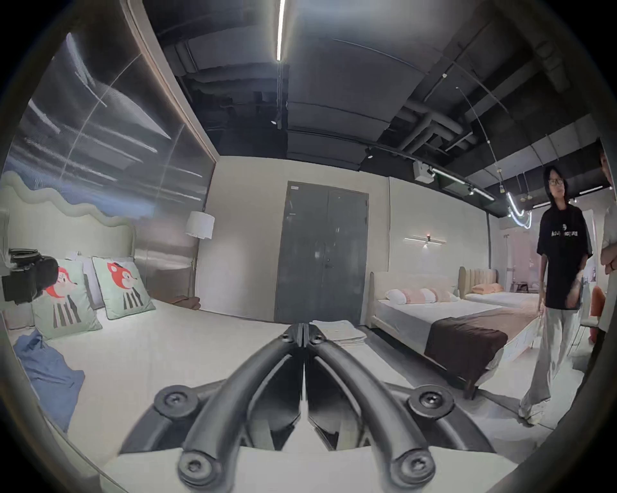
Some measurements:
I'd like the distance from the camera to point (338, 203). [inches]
approx. 119 in

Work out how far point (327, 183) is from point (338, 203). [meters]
approx. 0.41 m

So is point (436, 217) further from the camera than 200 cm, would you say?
yep

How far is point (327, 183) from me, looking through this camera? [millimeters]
approx. 3043 mm

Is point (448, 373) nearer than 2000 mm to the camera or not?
yep

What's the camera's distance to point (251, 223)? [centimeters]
approx. 282 cm

